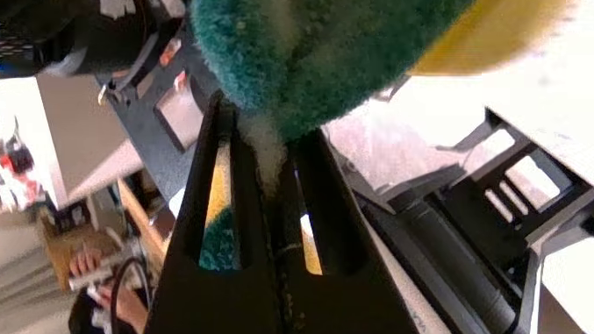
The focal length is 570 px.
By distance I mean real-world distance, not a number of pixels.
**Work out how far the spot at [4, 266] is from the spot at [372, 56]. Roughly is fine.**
About 197 inches, straight-line.

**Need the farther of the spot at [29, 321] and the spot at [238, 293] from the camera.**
The farther one is the spot at [29, 321].

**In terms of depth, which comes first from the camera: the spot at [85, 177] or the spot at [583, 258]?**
The spot at [583, 258] is the nearer one.

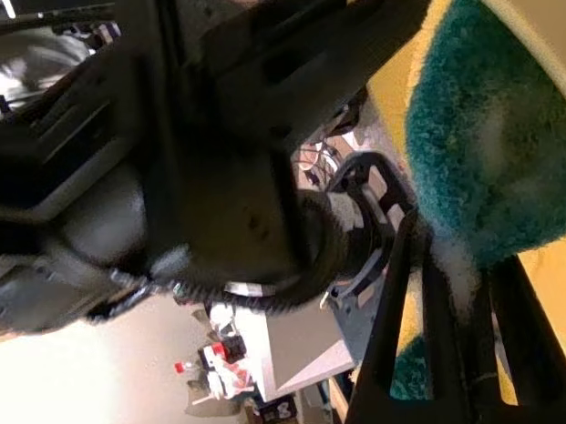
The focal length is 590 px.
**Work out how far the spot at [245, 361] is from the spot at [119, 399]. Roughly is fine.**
About 106 inches, straight-line.

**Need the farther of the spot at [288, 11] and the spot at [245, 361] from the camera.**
The farther one is the spot at [245, 361].

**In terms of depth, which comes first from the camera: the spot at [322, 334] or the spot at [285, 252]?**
The spot at [285, 252] is the nearer one.

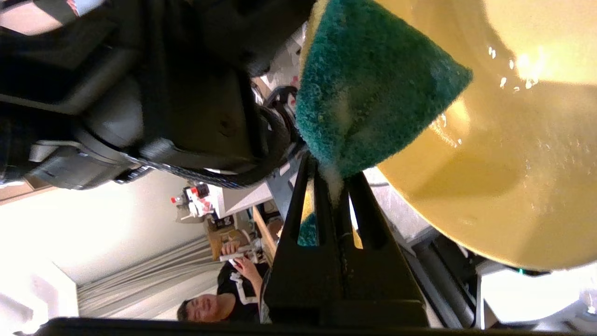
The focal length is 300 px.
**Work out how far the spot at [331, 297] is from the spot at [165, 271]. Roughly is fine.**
About 195 inches, straight-line.

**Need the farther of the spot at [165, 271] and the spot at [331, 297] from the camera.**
The farther one is the spot at [165, 271].

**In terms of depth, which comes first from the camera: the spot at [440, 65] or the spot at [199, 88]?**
The spot at [440, 65] is the nearer one.

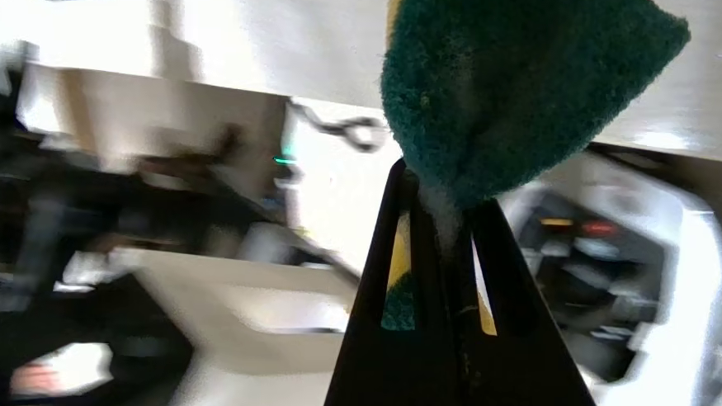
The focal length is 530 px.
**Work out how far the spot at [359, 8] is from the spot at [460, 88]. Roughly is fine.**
About 13 inches, straight-line.

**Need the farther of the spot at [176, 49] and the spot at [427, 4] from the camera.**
The farther one is the spot at [176, 49].

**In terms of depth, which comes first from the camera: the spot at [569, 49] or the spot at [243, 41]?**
The spot at [569, 49] is the nearer one.

